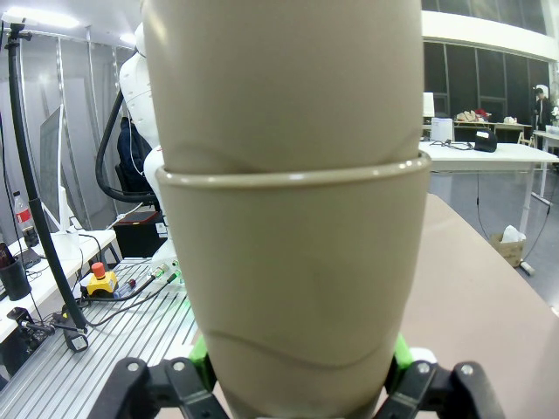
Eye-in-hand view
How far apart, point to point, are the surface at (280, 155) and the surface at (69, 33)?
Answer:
456.1 cm.
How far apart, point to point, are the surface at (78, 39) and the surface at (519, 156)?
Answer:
489.3 cm.
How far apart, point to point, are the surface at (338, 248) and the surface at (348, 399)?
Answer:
5.7 cm.
